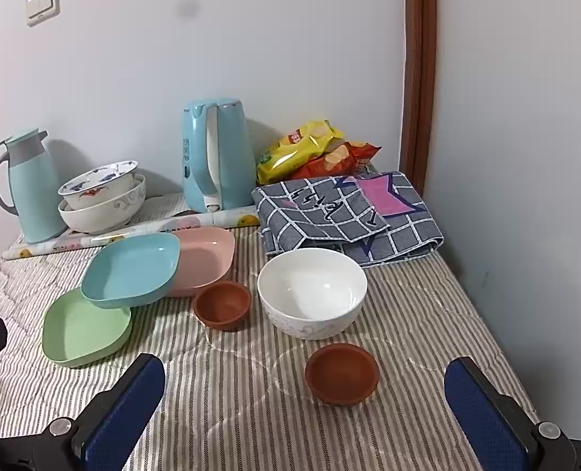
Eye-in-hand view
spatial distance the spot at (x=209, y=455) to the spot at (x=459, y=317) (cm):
33.5
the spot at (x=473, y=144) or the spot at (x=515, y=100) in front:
spot at (x=515, y=100)
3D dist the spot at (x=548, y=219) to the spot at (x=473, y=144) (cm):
21.8
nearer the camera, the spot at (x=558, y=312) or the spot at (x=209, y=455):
spot at (x=209, y=455)
